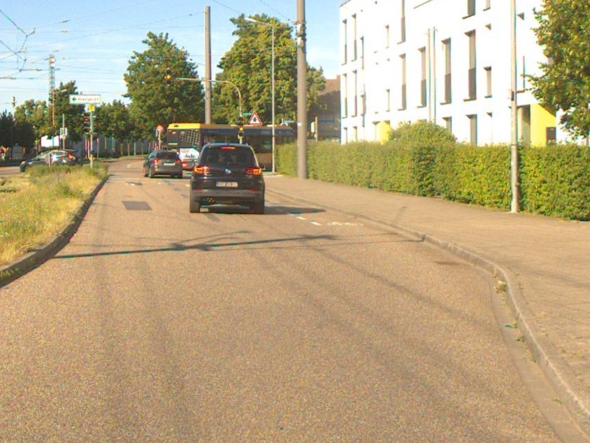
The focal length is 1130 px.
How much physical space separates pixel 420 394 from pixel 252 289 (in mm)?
5247

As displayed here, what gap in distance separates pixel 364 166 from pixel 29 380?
113ft

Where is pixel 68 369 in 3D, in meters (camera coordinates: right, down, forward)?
(-1.57, 0.97, 7.79)

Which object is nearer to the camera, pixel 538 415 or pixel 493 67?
pixel 538 415

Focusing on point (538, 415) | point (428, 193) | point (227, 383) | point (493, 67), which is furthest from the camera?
point (493, 67)

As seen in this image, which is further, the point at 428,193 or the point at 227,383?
the point at 428,193

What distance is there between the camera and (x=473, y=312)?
11.3 meters

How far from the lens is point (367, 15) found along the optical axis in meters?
57.1

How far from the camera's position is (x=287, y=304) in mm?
11518

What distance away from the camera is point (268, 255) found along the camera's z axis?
653 inches

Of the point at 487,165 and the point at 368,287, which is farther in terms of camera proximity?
the point at 487,165

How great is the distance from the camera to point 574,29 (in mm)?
23450

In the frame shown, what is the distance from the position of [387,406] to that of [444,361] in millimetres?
1611

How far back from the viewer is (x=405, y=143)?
36.5 metres

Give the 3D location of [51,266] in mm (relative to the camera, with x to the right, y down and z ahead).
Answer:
(-3064, 548, 14104)

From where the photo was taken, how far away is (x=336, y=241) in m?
19.4

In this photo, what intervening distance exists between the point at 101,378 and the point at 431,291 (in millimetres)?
6051

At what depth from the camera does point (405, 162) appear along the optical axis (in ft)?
117

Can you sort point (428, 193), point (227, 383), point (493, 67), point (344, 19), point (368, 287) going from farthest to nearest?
point (344, 19) → point (493, 67) → point (428, 193) → point (368, 287) → point (227, 383)

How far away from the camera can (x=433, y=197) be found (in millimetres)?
32521

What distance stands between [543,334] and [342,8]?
55331 mm

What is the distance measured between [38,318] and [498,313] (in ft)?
14.5

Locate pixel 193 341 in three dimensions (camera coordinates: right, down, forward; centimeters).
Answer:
(-80, 91, 898)
